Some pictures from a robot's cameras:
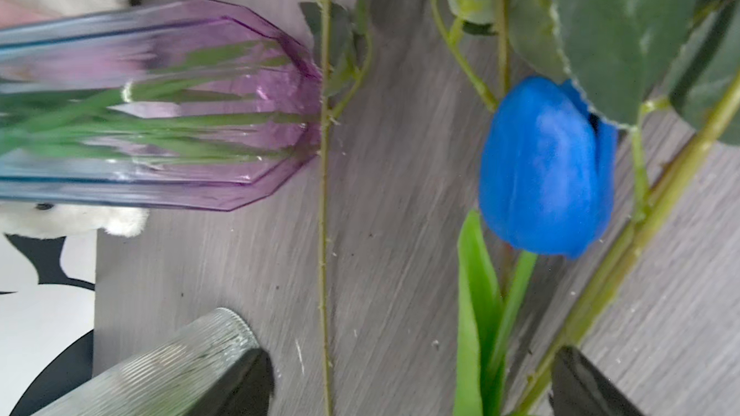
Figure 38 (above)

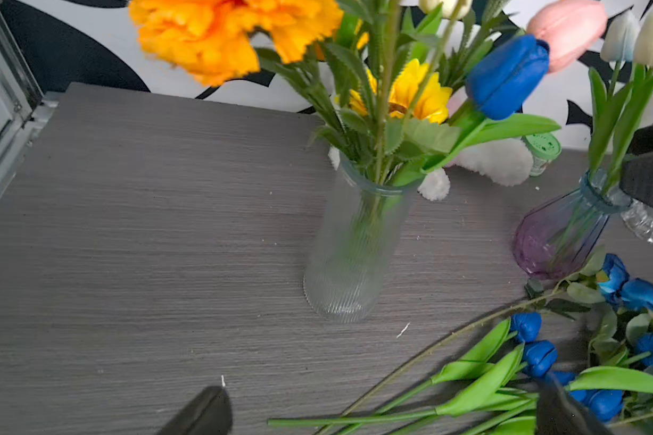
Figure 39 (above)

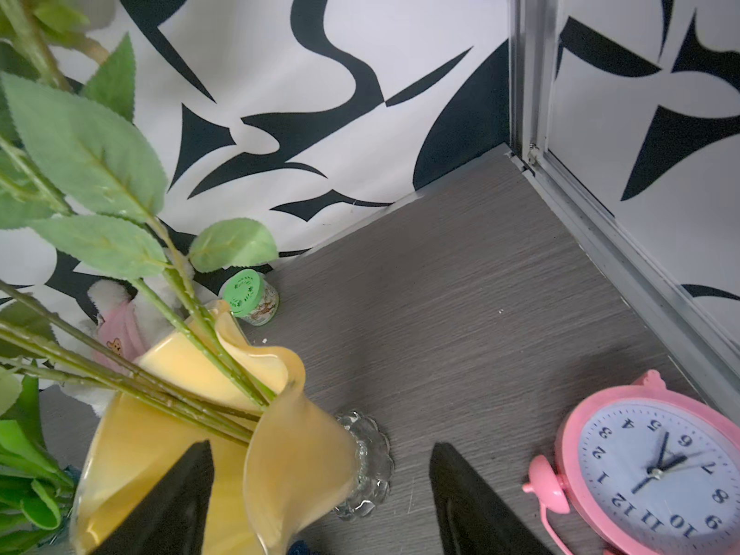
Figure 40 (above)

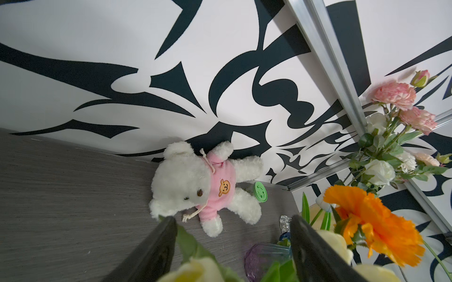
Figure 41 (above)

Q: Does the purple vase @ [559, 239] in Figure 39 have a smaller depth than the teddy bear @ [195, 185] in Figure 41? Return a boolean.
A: False
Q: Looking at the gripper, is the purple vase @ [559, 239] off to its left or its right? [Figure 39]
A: right
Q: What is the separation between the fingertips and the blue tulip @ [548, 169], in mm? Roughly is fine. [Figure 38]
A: 60
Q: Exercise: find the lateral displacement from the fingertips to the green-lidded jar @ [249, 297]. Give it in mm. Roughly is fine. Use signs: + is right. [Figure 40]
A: -122
